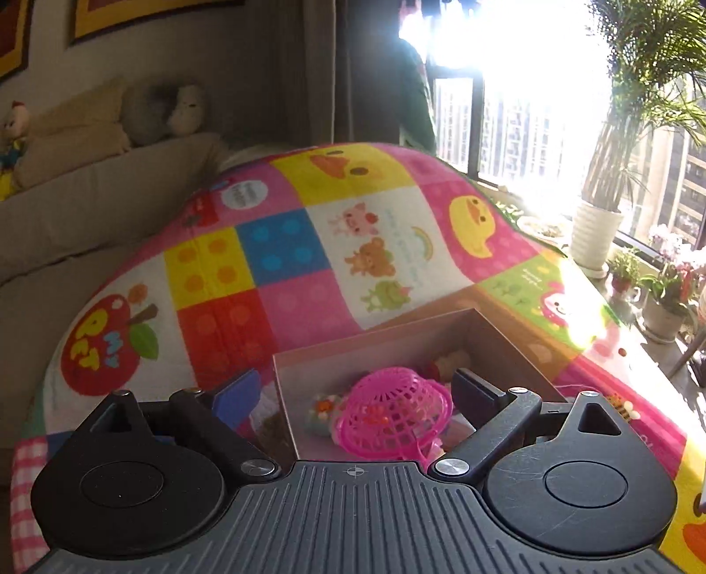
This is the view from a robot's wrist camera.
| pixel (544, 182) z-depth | 203.7 centimeters |
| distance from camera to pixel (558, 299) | 44.9 centimeters |
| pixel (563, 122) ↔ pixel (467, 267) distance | 199.4 centimeters |
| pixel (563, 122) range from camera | 165.6 centimeters |
